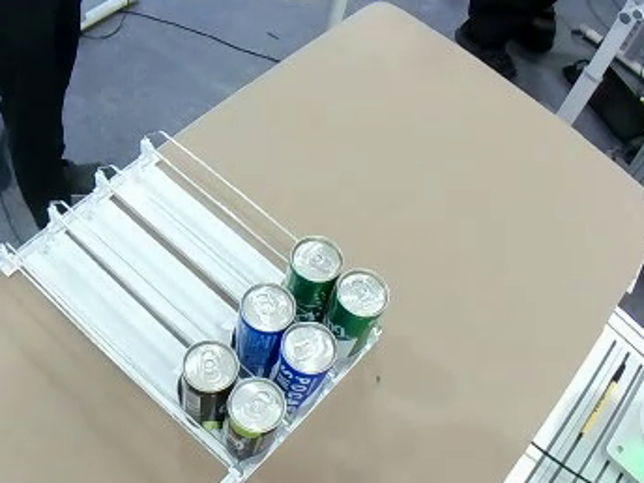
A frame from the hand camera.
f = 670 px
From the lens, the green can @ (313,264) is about 0.64 m away.
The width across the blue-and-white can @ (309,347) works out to 0.04 m.
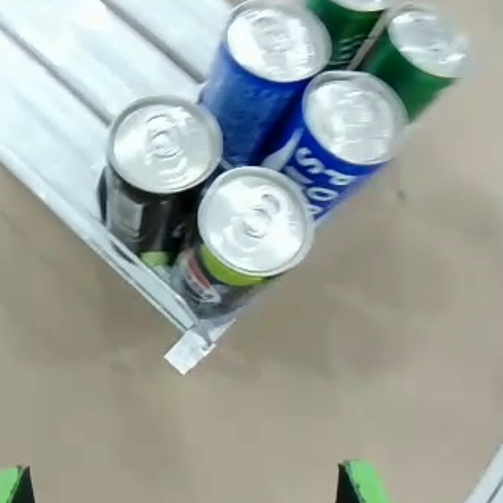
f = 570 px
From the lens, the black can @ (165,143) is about 0.25 m away.
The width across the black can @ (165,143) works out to 0.05 m.
